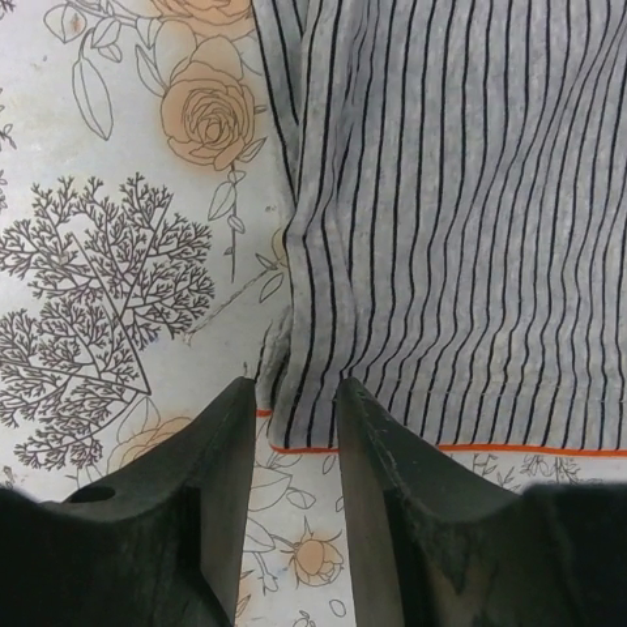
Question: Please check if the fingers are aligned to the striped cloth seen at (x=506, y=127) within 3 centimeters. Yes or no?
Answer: No.

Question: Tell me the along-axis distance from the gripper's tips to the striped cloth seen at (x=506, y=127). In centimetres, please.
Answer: 6.9 centimeters.

